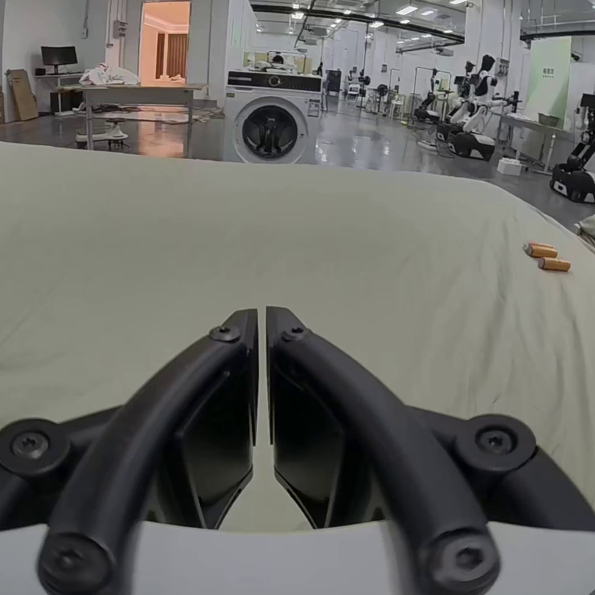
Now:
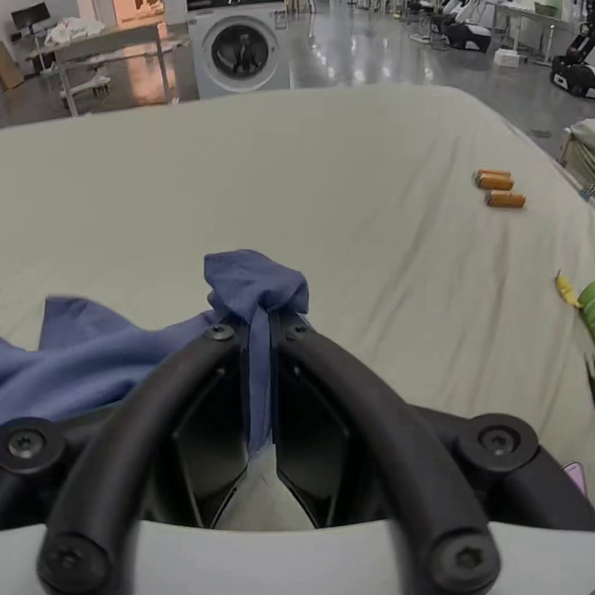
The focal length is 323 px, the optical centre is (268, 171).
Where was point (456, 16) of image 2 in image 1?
[463, 126]
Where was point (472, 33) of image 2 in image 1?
[478, 142]
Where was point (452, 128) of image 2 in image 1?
[495, 211]
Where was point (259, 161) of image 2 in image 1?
[336, 221]
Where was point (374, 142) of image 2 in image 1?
[435, 217]
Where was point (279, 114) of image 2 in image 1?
[339, 186]
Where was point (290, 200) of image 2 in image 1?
[378, 256]
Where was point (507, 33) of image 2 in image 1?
[508, 144]
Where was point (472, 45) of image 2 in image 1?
[477, 153]
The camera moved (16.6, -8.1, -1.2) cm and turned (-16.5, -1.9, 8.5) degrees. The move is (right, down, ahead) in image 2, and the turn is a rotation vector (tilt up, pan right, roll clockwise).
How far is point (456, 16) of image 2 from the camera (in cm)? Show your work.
In image 1: (463, 126)
Lens distortion: too large to triangulate
Depth ≈ 371.9 cm
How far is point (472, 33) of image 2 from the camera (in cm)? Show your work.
In image 1: (478, 142)
Lens distortion: too large to triangulate
Depth ≈ 361.1 cm
